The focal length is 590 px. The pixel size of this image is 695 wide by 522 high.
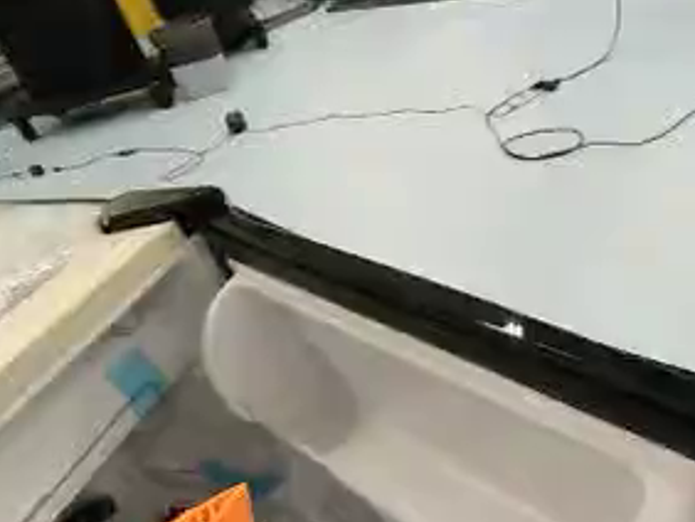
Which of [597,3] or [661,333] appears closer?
[661,333]

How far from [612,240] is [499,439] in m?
1.527

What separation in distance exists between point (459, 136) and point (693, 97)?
978 millimetres

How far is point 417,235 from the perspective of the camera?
6.751ft

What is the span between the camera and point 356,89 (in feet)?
11.519

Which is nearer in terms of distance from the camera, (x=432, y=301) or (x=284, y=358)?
(x=432, y=301)

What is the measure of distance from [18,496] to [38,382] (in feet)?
0.334

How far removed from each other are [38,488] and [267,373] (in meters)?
0.181

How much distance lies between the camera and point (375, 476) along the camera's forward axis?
442mm

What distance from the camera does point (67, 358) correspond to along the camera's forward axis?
1.426ft

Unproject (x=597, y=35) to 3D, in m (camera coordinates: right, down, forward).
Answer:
(1.336, -1.205, 3.189)

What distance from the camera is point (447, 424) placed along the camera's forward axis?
38.4 centimetres

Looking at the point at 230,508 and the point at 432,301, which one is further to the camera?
the point at 432,301

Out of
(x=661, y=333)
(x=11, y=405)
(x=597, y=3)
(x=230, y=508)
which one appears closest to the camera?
(x=230, y=508)

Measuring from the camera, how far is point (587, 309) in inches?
58.09

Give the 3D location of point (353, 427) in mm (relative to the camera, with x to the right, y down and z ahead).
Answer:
(4, 141, 496)

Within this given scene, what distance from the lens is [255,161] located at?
303.3 centimetres

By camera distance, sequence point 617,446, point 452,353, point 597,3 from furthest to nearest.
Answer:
1. point 597,3
2. point 452,353
3. point 617,446

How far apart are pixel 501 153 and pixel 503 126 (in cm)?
26.1

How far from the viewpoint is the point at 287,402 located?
1.672 ft

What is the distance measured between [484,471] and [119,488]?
614 mm

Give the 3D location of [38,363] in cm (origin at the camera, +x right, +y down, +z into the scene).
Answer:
(-19.0, 6.8, 41.8)

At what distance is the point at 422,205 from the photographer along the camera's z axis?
2219 mm
